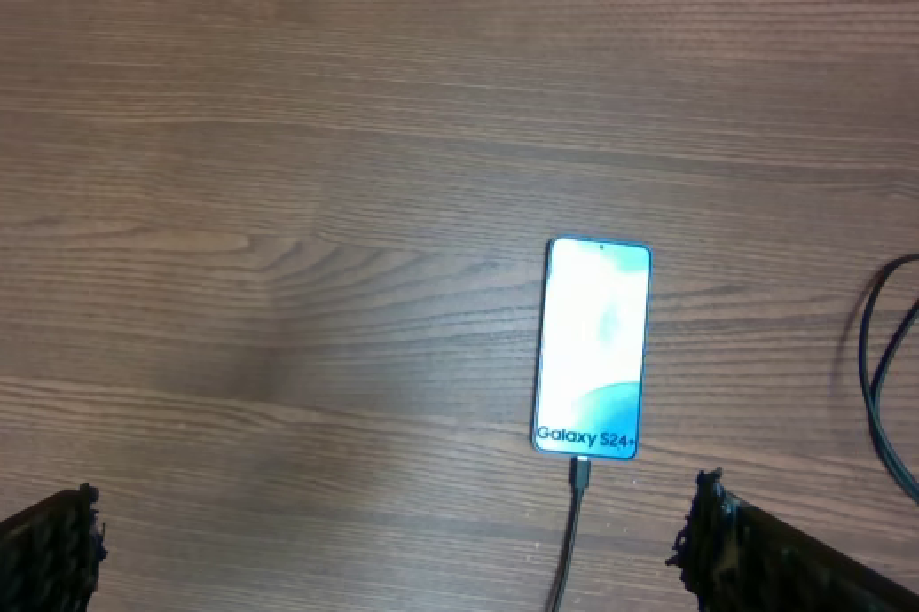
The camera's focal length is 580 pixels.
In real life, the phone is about 15.6 centimetres long.
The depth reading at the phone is 42.2 centimetres.
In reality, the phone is 7.5 centimetres wide.
